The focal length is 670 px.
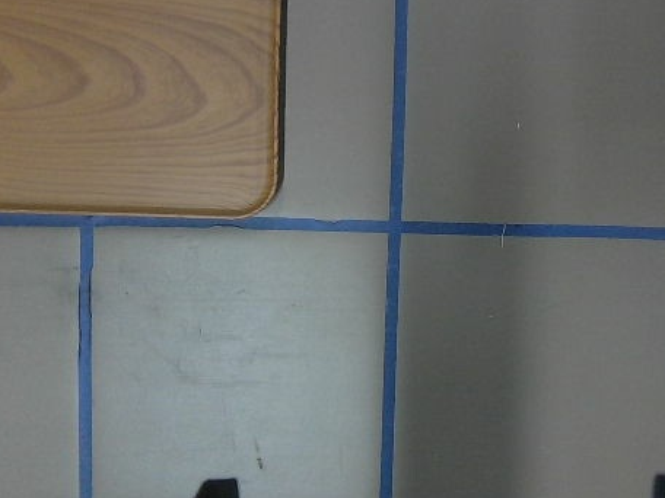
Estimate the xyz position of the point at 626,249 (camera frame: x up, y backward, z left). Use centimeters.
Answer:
(-0.1, -52.8, -23.7)

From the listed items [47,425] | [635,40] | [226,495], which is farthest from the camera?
[47,425]

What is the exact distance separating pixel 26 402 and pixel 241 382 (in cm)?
17.0

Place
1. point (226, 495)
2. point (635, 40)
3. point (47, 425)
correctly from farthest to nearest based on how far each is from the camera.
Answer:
point (47, 425)
point (635, 40)
point (226, 495)

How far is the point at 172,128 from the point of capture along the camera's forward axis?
1.753ft

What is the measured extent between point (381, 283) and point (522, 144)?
0.158m

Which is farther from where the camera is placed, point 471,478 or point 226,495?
point 471,478

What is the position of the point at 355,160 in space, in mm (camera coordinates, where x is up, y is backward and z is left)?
(70, -533, -18)

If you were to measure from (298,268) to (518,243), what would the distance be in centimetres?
17.7

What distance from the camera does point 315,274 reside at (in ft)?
1.774

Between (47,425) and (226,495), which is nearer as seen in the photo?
(226,495)

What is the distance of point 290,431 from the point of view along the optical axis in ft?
1.808

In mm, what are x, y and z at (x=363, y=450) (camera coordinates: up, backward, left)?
(-165, -550, -26)

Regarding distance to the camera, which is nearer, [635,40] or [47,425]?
[635,40]

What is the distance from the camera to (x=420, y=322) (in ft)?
1.771

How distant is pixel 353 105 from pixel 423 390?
236mm

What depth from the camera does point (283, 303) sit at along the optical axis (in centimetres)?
54.4

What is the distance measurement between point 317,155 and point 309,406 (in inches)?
7.98

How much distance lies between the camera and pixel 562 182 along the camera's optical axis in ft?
1.727

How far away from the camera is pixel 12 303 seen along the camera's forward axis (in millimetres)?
552

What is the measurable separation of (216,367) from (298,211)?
0.141m

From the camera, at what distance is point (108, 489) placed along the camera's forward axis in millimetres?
561

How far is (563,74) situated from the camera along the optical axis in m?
0.520
